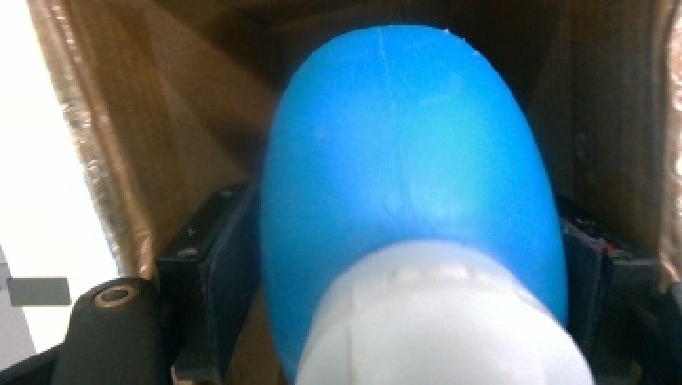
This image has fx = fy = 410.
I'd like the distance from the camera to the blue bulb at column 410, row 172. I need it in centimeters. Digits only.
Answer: 7.1
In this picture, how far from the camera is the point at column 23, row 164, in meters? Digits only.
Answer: 0.266
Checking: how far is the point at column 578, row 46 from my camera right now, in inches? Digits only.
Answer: 3.6
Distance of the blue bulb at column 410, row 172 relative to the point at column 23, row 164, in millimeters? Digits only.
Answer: 294
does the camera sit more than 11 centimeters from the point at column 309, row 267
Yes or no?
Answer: no
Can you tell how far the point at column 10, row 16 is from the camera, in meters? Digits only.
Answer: 0.237
